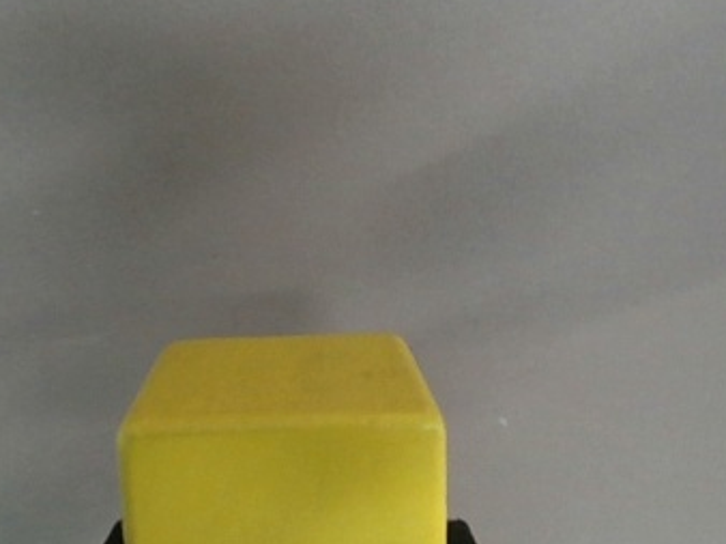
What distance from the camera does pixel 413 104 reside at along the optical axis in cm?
21.5

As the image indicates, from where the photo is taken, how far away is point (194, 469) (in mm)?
125

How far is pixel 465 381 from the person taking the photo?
9.71 inches

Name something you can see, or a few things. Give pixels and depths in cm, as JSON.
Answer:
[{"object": "block", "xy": [284, 521], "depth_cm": 12.7}]

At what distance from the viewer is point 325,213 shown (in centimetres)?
22.3

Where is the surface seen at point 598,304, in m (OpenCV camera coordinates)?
(0.068, 0.009, 0.243)

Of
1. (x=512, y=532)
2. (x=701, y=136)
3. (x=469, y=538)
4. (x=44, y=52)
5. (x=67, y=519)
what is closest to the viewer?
(x=469, y=538)

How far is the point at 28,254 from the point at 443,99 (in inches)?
4.58

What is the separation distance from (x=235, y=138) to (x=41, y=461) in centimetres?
11.1

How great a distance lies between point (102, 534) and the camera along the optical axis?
252mm

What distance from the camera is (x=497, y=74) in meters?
0.215

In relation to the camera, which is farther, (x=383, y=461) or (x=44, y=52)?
(x=44, y=52)

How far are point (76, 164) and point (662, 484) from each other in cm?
20.4

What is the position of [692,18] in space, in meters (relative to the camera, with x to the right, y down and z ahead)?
(0.086, -0.066, 0.215)

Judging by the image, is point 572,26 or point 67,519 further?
point 67,519

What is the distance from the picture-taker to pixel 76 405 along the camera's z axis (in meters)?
0.236

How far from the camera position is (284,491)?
0.414ft

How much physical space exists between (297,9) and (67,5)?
0.181 ft
